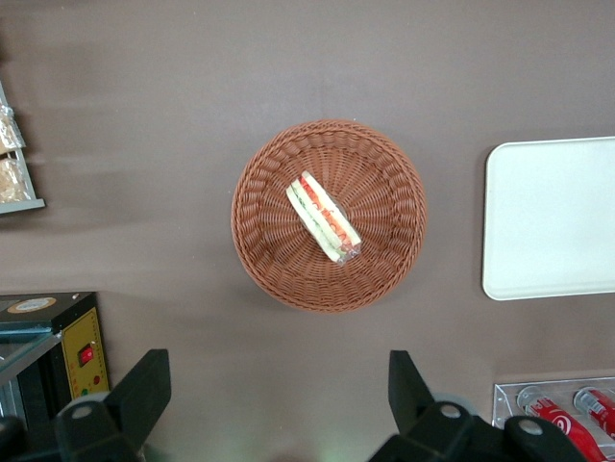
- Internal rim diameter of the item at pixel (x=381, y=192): 10.7 inches
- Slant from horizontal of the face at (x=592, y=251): 0°
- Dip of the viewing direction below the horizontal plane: 79°
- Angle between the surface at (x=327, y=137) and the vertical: 25°
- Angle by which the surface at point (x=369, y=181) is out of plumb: 90°
